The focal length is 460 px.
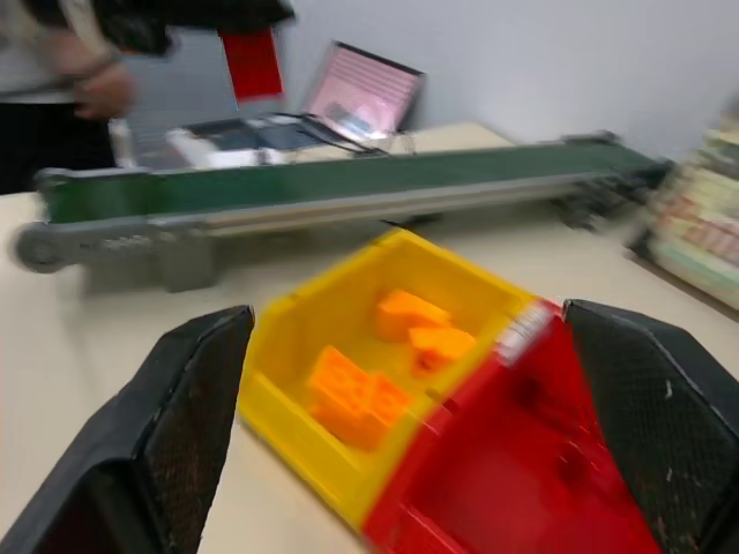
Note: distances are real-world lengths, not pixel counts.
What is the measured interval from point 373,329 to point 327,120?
1.000 meters

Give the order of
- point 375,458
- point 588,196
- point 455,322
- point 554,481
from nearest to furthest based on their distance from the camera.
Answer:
point 375,458 < point 554,481 < point 455,322 < point 588,196

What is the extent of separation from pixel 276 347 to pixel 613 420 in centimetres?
21.9

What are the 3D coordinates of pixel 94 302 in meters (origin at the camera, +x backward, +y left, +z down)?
(-0.370, 0.220, 0.021)

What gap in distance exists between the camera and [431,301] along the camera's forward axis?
1.158ft

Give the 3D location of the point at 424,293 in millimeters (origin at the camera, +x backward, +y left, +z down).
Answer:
(-355, -48, 13)

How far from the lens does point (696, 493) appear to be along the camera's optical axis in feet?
0.205

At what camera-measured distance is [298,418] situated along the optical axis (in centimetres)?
24.6

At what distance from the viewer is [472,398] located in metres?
0.230

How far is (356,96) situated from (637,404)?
118.1 centimetres

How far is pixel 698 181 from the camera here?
0.460 metres

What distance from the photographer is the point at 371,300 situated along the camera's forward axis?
0.348m

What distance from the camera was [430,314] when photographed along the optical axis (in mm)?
343

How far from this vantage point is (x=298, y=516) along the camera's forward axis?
24.6 centimetres

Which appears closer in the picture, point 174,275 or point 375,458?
point 375,458

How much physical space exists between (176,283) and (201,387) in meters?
0.336

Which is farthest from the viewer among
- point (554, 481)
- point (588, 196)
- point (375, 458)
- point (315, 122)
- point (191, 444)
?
point (315, 122)

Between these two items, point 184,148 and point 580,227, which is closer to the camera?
point 580,227

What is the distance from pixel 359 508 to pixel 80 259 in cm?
26.6

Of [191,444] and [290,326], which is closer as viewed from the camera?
[191,444]

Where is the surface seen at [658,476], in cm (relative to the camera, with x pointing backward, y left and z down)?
(-7.0, -4.6, 3.1)

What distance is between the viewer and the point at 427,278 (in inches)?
13.69

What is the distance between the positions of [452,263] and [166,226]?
21.8cm
